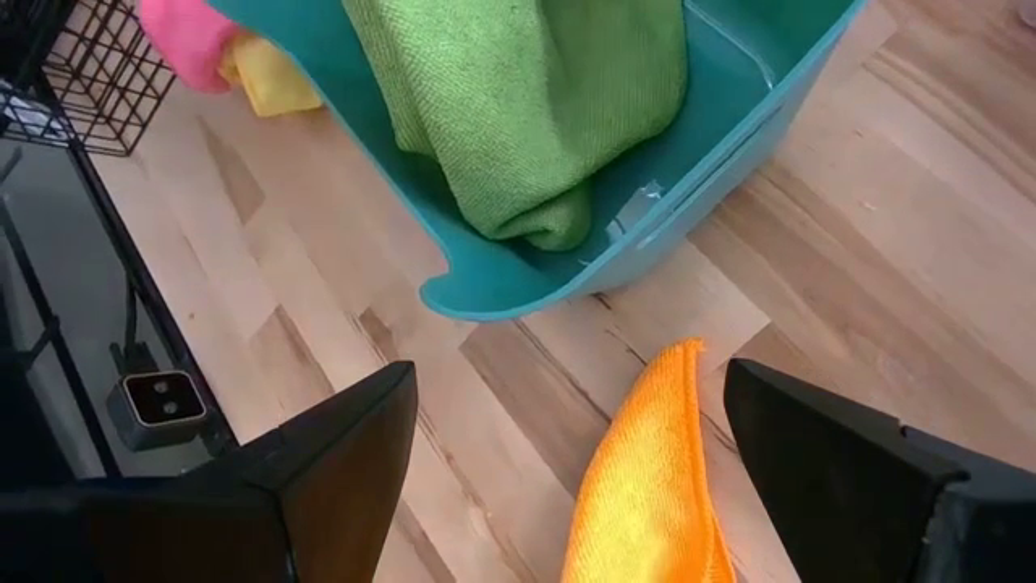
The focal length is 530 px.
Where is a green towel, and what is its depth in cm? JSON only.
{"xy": [530, 83], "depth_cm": 21.8}
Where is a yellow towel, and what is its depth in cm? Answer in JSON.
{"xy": [256, 67], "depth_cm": 32.2}
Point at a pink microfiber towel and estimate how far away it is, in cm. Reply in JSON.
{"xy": [188, 29], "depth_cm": 30.7}
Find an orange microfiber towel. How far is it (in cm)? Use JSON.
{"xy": [645, 540], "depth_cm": 24.7}
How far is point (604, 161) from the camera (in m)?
0.239
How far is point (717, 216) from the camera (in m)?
0.253
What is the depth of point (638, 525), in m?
0.248
